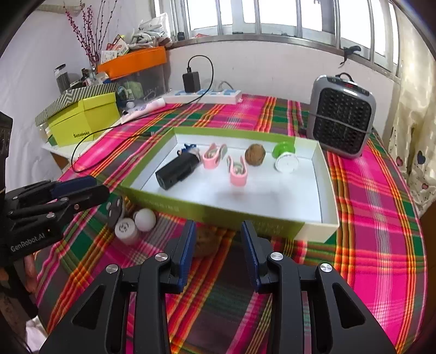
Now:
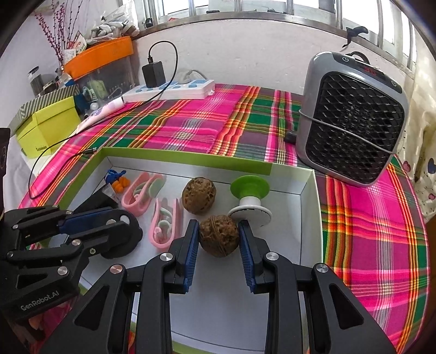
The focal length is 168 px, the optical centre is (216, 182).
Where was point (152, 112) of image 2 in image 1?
[196, 111]
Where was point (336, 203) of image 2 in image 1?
[334, 165]
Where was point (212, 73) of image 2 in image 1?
[237, 84]
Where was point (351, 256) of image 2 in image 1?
[348, 192]
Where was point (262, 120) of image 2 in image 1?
[281, 120]
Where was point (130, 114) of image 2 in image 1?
[175, 111]
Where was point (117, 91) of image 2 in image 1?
[152, 94]
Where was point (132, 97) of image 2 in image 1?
[171, 99]
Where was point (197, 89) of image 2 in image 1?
[231, 96]
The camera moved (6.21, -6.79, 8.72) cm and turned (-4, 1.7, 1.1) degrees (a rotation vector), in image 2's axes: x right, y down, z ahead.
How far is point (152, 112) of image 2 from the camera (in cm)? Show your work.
In image 1: (196, 111)
Lens distortion: too large to triangulate
Estimated depth ≈ 30.2 cm
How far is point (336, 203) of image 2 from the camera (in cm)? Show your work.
In image 1: (334, 165)
Lens distortion: too large to triangulate
Estimated depth ≈ 13.9 cm
